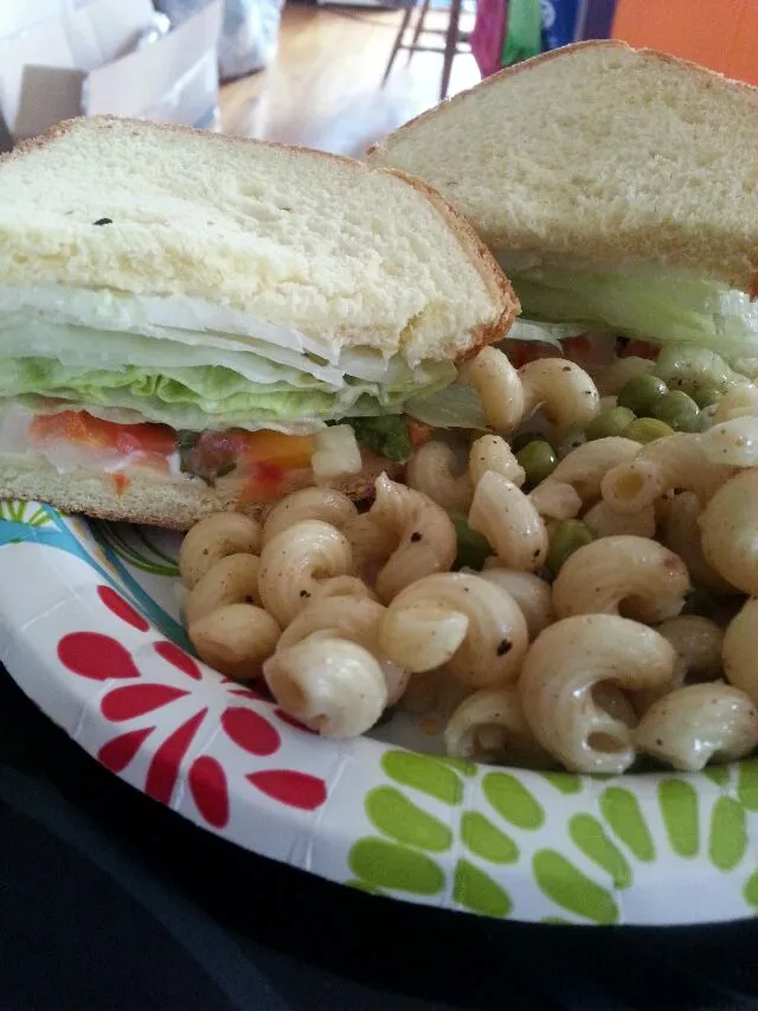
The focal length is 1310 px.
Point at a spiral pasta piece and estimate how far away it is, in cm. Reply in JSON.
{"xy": [576, 682], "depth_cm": 20.9}
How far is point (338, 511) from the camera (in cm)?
25.7
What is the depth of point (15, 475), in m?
0.265
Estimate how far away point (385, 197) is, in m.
0.297
